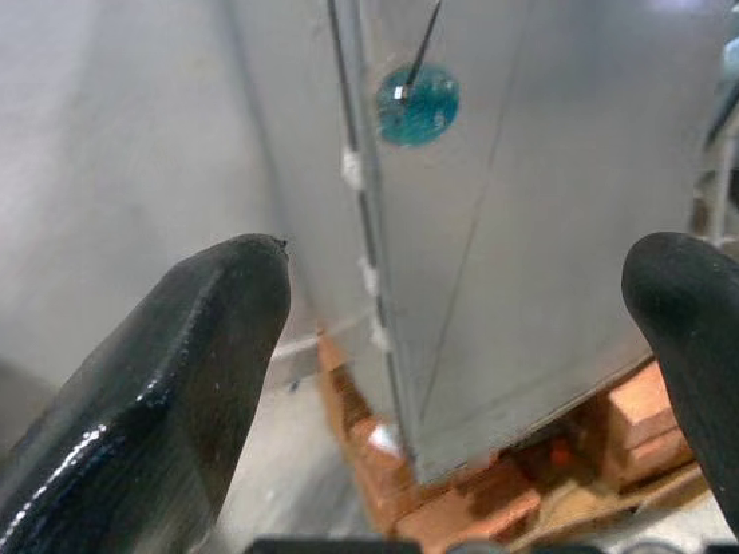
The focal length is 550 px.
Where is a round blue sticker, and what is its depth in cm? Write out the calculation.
Position in the image: (418, 105)
Opposite edges: (418, 72), (418, 145)
Span in the image = 145 - 72 = 73 px
Physical span ≈ 5.8 cm
Depth = focal length · physical span / span in the image = 550 · 5.8 / 73 = 43.7 cm
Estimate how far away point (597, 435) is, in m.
0.846
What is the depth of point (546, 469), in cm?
88.6
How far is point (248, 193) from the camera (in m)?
0.937
